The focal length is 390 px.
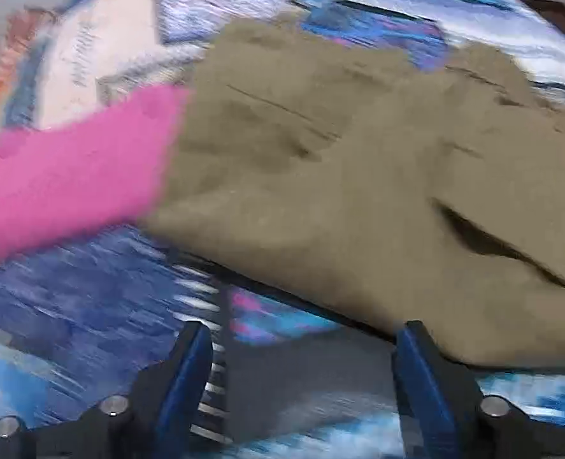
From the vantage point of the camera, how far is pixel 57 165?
0.886 feet

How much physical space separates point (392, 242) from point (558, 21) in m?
2.40

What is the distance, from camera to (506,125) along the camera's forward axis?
0.539 ft

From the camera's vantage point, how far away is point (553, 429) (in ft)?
0.21

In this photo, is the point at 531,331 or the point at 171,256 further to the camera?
the point at 171,256

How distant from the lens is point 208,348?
0.359 feet

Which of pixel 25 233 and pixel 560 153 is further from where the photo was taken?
pixel 25 233

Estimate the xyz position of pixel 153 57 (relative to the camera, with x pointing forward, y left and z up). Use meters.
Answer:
(0.404, 0.151, 0.198)

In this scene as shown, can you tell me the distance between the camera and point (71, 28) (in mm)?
446

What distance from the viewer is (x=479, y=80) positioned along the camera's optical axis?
0.18m

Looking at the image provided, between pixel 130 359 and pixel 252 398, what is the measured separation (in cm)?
6.2

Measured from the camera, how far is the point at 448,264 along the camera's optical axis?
0.13m

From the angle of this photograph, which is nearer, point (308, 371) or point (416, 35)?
point (308, 371)

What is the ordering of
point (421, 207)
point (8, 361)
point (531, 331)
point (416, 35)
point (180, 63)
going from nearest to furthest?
point (531, 331)
point (421, 207)
point (8, 361)
point (416, 35)
point (180, 63)

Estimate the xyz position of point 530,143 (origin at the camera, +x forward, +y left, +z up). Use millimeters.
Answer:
(155, -117, 41)

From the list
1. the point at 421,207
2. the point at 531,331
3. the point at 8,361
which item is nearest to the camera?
the point at 531,331

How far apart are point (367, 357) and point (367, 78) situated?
146mm

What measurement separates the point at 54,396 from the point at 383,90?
0.23 m

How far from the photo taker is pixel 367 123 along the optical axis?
17.5 cm

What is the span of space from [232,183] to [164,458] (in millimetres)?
128

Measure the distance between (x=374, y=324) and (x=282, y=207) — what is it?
0.06 metres

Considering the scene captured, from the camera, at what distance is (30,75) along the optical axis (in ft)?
1.39

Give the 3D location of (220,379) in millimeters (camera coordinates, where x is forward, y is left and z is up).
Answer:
(140, 24, -57)
